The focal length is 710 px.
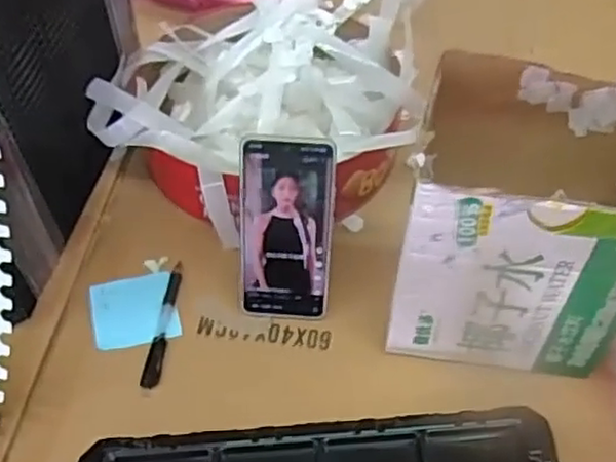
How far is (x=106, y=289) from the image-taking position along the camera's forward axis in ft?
2.16

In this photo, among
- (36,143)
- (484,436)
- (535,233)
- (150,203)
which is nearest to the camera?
(535,233)

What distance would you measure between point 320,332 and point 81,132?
0.994 feet

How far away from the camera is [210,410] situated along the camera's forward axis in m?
0.60

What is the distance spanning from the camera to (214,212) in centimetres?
66.7

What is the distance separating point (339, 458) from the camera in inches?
20.96

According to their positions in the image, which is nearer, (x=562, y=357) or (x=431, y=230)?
(x=431, y=230)

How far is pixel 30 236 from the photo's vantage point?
620mm

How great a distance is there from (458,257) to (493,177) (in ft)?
0.42

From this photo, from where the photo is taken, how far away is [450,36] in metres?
1.06

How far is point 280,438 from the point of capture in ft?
1.77

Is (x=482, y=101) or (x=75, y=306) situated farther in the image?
(x=75, y=306)

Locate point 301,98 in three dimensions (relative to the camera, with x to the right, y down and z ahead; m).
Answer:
(-0.006, -0.136, 0.766)

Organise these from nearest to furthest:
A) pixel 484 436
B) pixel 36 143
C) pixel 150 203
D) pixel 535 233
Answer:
pixel 535 233 < pixel 484 436 < pixel 36 143 < pixel 150 203

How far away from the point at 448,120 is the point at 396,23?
25.9 centimetres

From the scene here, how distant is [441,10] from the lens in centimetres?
106.6

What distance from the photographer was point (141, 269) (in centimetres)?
69.3

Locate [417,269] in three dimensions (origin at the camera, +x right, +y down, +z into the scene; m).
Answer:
(0.084, 0.031, 0.535)

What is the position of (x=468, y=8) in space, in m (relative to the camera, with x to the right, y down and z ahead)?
(0.227, -0.306, 1.038)

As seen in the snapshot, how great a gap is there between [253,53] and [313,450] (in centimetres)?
44.3

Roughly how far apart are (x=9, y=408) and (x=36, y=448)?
0.04 meters

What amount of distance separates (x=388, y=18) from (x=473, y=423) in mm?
454

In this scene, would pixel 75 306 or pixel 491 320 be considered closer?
pixel 491 320
